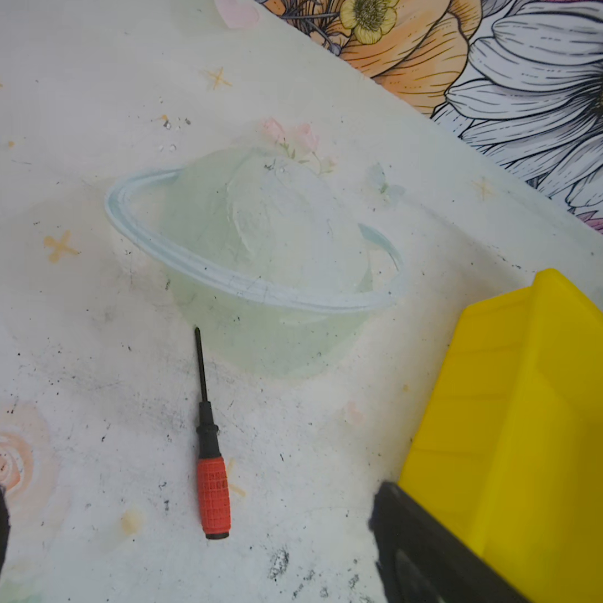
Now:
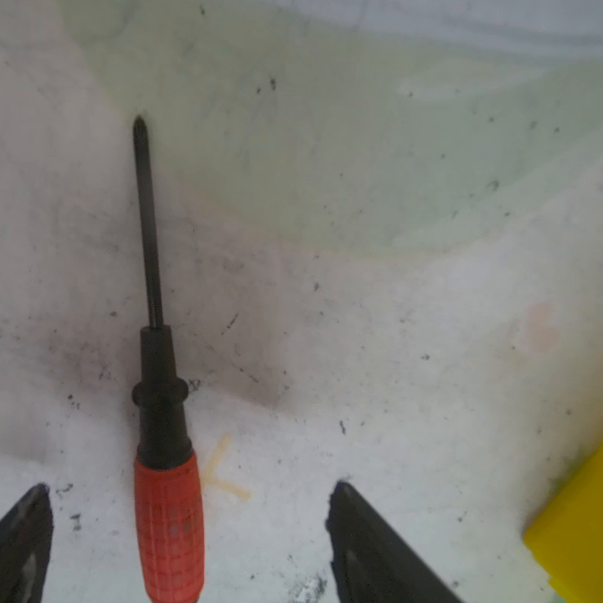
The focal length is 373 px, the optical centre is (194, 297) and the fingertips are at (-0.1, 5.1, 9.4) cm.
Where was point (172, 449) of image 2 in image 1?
[213, 451]
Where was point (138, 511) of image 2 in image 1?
[200, 483]
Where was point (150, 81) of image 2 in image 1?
[199, 317]
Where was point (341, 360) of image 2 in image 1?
[276, 423]
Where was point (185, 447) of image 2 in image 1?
[218, 453]
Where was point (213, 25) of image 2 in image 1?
[219, 301]
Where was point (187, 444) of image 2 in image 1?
[219, 453]
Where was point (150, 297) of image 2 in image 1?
[201, 389]
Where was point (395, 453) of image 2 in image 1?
[308, 473]
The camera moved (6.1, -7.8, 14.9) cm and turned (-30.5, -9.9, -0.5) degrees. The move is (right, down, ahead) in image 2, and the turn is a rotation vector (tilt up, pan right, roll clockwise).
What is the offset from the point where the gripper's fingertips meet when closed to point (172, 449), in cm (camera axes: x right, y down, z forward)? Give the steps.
Same point in image 1: (213, 451)
Lens distortion: small
With the camera's turn undone = (213, 451) rotated by (30.5, 9.9, 0.5) degrees = (276, 245)
Shift in y = 245 - 449 = -204 px
Pixels from centre = 245 - 297 = -52 px
Depth = (focal length * move down - pixels from centre * move ahead) / shift = (373 * (-7.8) - (-52) * 14.9) / (-204) = (-2909.4 - (-774.8)) / (-204) = -2134.6 / (-204) = 10.5 cm
Right of the camera ~ -0.6 cm
Down from the camera ~ 4.0 cm
Offset = (right, down, depth) - fingertips = (-0.6, 4.0, 10.5) - (-0.1, 5.1, 9.4) = (-0.5, -1.1, 1.1) cm
If I closed now, would that point be between the fingertips? maybe
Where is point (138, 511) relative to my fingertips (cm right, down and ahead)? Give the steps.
Same point in image 1: (200, 483)
Lens distortion: small
With the camera's turn undone = (200, 483) rotated by (30.5, 9.9, 0.5) degrees = (262, 272)
Shift in y = 272 - 511 = -239 px
Pixels from centre = 272 - 297 = -25 px
Depth = (focal length * move down - pixels from centre * move ahead) / shift = (373 * (-7.8) - (-25) * 14.9) / (-239) = (-2909.4 - (-372.5)) / (-239) = -2536.9 / (-239) = 10.6 cm
Right of the camera ~ -1.6 cm
Down from the camera ~ 5.7 cm
Offset = (right, down, depth) - fingertips = (-1.6, 5.7, 10.6) - (-0.1, 5.1, 9.4) = (-1.5, 0.6, 1.2) cm
If I closed now, would that point be between the fingertips? maybe
